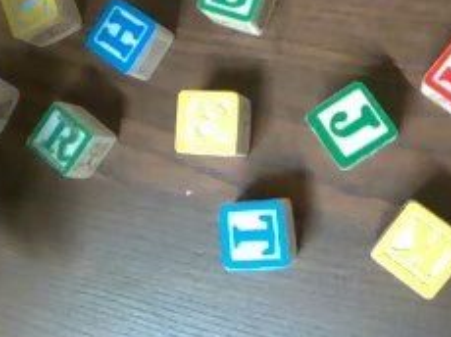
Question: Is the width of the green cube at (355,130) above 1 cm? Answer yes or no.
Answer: Yes.

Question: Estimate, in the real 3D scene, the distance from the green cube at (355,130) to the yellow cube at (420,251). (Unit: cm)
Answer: 5.7

